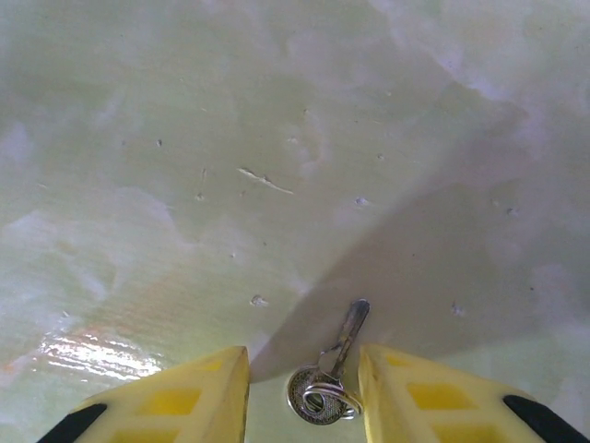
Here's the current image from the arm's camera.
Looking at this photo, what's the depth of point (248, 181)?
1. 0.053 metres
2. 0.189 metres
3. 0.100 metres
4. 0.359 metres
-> 3
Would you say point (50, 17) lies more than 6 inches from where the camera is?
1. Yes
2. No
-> 2
